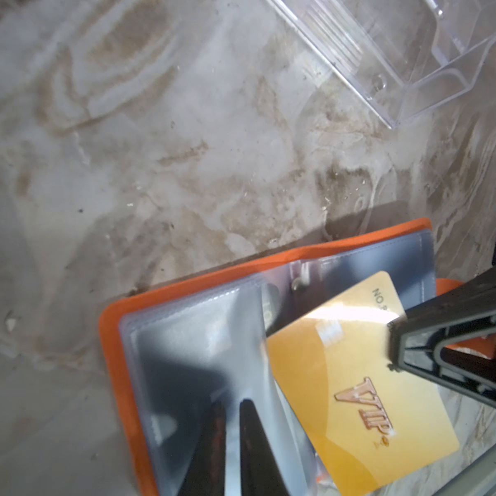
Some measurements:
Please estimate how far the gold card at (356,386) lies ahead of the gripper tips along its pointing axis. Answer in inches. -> About 0.5 inches
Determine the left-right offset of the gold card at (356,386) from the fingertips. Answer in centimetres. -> Right by 4.9 centimetres
